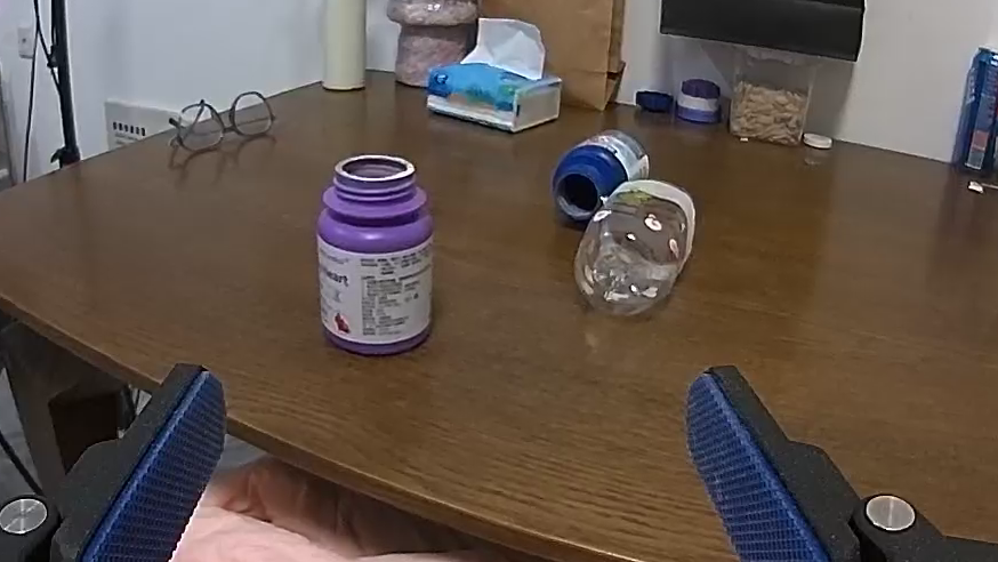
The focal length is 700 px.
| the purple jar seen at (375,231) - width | 2.3 inches. |
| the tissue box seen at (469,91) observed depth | 32.4 inches. |
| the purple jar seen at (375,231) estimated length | 4.2 inches. |
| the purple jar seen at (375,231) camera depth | 13.9 inches. |
